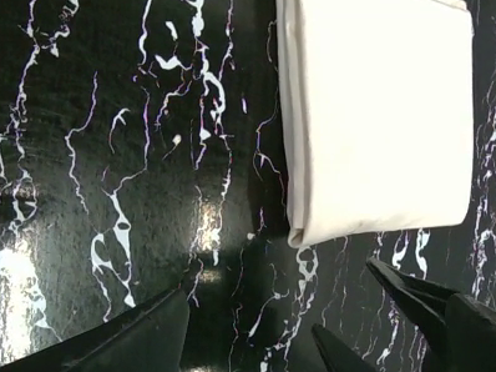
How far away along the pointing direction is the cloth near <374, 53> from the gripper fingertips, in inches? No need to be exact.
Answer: 11 inches along the approach axis.
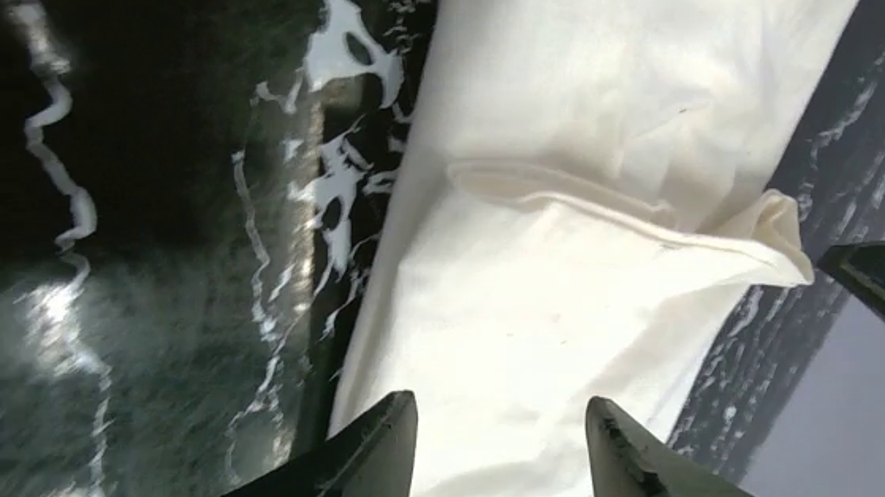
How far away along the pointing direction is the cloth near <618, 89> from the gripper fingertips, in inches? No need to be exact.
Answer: 4 inches along the approach axis.
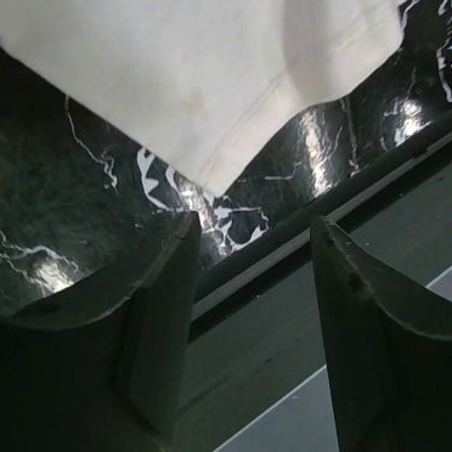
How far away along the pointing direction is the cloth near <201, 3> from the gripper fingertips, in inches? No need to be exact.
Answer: 3 inches along the approach axis.
